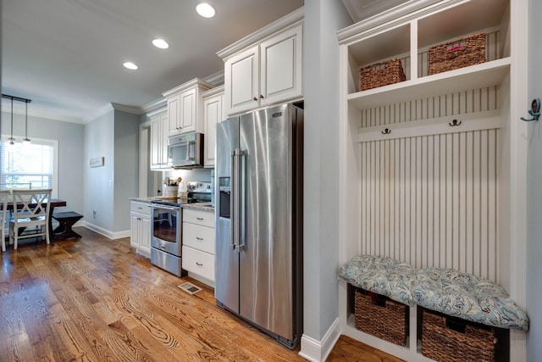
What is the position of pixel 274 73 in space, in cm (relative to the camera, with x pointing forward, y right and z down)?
(209, 3, -92)

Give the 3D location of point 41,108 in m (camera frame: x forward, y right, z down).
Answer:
(5.14, -4.82, -1.51)

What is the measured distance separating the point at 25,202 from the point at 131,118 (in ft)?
7.60

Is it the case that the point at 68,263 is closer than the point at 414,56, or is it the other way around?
the point at 414,56

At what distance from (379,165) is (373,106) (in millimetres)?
528

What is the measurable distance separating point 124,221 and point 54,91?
260cm

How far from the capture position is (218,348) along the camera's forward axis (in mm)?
1826

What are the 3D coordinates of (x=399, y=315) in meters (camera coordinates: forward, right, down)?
(1.74, 0.91, 0.96)

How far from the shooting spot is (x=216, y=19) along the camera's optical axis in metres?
2.36

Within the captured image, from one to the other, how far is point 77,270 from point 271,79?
3430mm

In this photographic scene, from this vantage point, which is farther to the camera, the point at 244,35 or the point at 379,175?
the point at 244,35

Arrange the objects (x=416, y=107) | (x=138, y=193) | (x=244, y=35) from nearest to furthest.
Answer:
(x=416, y=107) → (x=244, y=35) → (x=138, y=193)

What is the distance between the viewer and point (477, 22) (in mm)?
1740

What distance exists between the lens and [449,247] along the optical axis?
6.20 feet

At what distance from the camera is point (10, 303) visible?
2383 mm

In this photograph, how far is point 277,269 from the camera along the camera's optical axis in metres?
1.85

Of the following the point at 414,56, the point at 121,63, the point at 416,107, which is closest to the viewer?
the point at 414,56

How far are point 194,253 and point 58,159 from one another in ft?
16.5

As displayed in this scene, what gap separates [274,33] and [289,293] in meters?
2.10

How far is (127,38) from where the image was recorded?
8.81ft

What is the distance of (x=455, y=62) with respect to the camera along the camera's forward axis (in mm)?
1652

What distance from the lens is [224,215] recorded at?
2.26 m

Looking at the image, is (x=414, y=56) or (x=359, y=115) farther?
(x=359, y=115)
